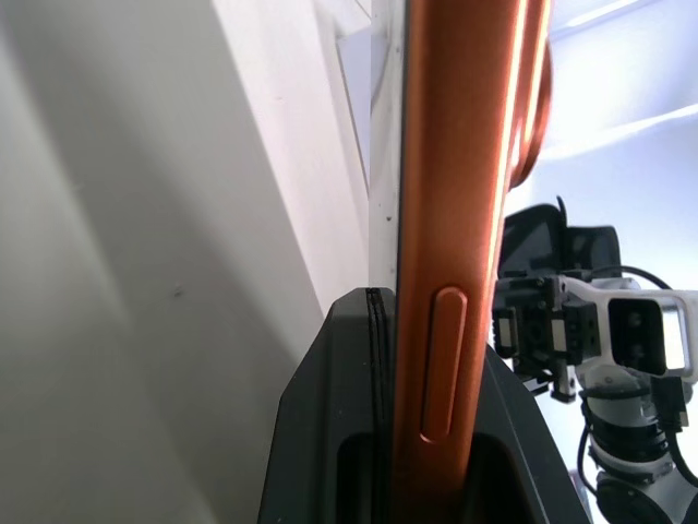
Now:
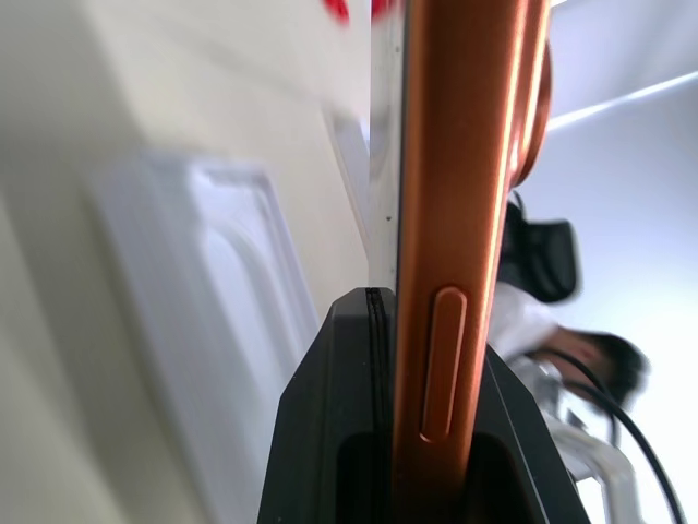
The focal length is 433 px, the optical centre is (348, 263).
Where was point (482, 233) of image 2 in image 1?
on the gripper
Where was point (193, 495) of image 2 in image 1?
hidden
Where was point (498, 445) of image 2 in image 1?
on the gripper
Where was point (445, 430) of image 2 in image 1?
on the gripper
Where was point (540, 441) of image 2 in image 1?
on the gripper
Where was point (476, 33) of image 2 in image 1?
on the gripper
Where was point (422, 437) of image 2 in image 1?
on the gripper
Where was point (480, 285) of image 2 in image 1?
on the gripper
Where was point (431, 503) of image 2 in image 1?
on the gripper
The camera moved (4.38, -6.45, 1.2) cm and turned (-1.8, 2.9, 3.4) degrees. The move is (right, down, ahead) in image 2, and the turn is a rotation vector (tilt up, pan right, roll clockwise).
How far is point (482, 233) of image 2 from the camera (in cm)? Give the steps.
Match in image 1: it moves with the camera, so can't triangulate
Estimated depth ≈ 5.2 cm
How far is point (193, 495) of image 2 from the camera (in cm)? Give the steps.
Match in image 1: hidden, so can't triangulate
Estimated depth ≈ 14.3 cm
